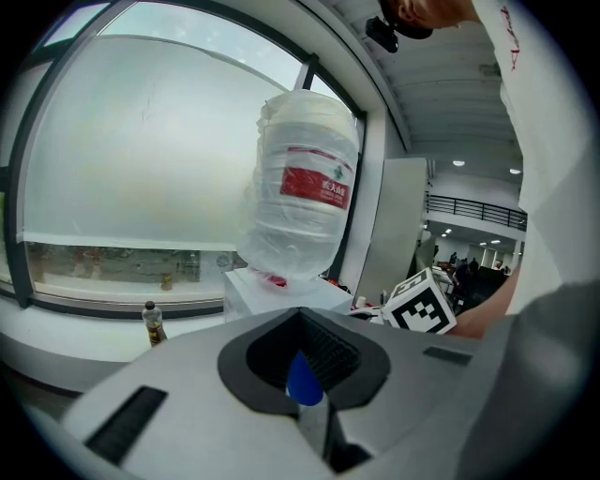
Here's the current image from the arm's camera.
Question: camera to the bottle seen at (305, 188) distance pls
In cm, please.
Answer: 25.7 cm

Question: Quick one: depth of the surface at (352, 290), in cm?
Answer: 139.4 cm

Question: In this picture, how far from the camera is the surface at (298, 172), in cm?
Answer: 25.3 cm

